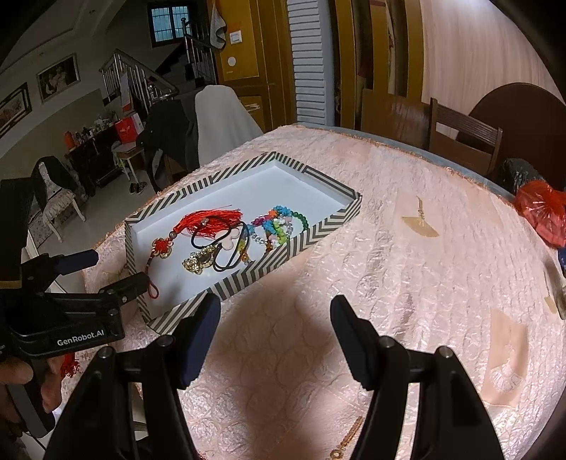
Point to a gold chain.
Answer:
[348,439]

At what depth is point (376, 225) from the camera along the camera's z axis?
30.7 centimetres

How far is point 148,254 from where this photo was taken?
303 millimetres

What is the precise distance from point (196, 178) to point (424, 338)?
0.511m

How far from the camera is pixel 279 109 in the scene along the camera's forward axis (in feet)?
3.638

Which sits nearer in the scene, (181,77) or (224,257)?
(224,257)

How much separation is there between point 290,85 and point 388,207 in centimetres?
107.9

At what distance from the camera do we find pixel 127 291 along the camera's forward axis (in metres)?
0.139

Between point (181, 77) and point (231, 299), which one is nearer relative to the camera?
point (231, 299)

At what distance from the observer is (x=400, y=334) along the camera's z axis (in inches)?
7.38

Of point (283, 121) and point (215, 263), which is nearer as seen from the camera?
point (215, 263)

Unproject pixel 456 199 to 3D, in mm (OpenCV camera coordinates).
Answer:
(403, -95, 342)

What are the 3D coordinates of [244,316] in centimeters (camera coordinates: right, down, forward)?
(-3.1, 8.1, 22.7)

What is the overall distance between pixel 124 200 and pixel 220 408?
2.627 metres

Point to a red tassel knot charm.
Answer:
[209,218]

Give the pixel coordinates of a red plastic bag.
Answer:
(541,209)

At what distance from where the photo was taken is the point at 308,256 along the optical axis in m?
0.278

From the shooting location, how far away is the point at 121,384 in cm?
5.3

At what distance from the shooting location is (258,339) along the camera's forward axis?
0.678 feet

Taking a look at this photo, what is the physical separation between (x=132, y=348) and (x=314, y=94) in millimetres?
1310
